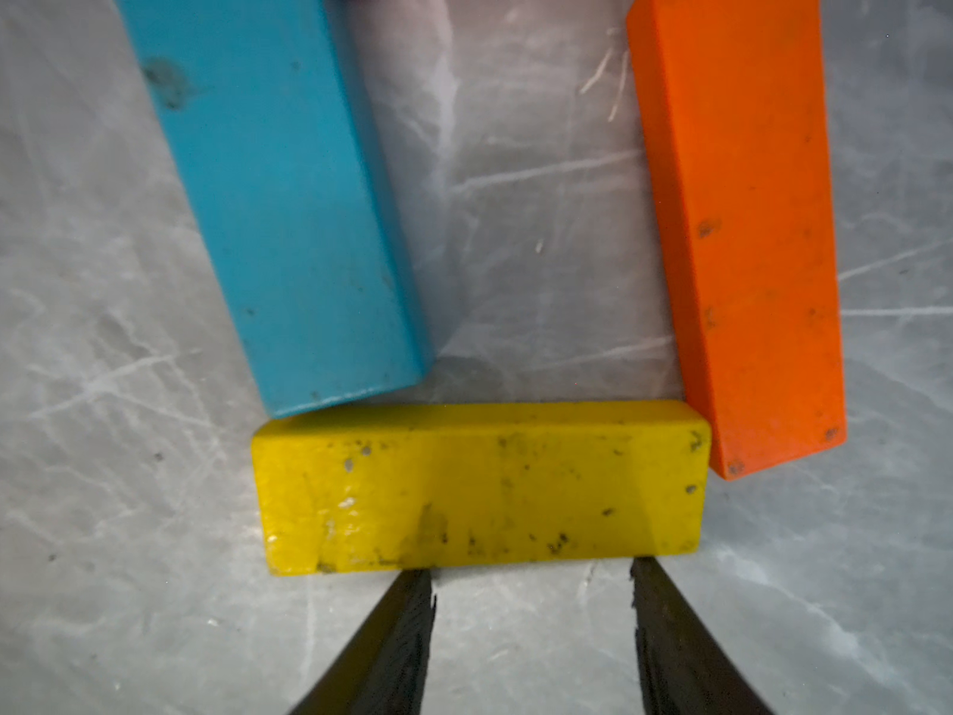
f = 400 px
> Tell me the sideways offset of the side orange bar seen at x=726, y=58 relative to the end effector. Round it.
Around 3 centimeters to the right.
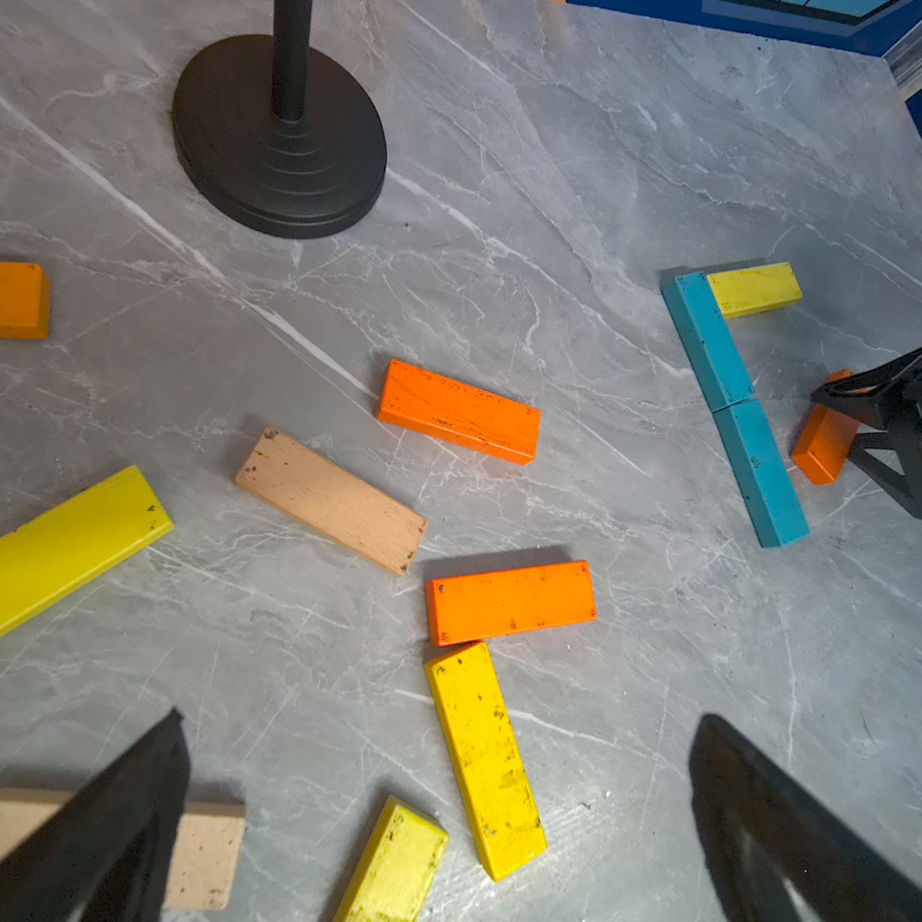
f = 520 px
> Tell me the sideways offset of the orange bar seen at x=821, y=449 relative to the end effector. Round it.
Around 27 centimeters to the right.
